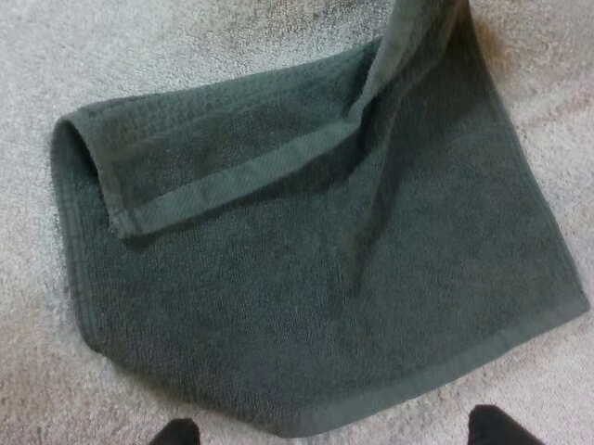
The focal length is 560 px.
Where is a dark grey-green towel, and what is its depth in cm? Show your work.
Position in the image: (303, 245)
Opposite edges: (75, 313), (524, 160)
Apparent size = sqrt((524 - 75)**2 + (313 - 160)**2) = 474 px
Real size ~ 25.1 cm
Distance = focal length * real size / apparent size = 560 * 25.1 / 474 = 29.7 cm
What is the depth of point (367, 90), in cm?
30.3
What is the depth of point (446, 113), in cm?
32.0
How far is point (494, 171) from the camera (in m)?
0.321
